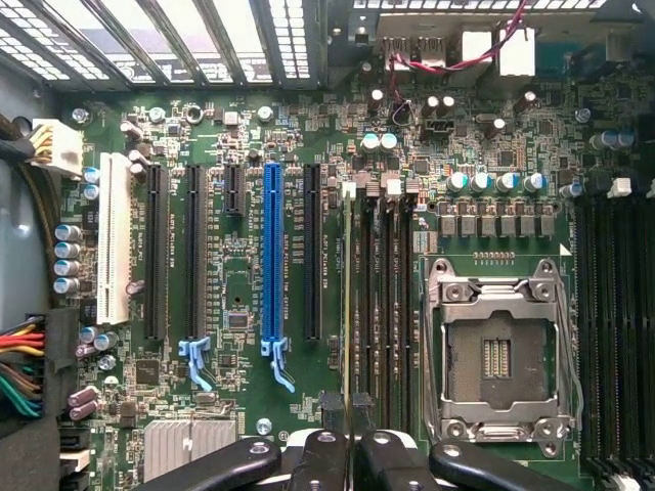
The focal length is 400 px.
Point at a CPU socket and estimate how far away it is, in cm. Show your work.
Location: (496, 358)
Opposite edges: (497, 441), (499, 277)
Span in pixels = √((499 - 497)² + (441 - 277)²) = 164 px
True span ≈ 8.4 cm
Distance from the camera = focal length · true span / span in pixels = 400 · 8.4 / 164 = 20.5 cm
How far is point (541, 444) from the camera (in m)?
0.208
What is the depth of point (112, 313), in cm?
19.9
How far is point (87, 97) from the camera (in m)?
0.218
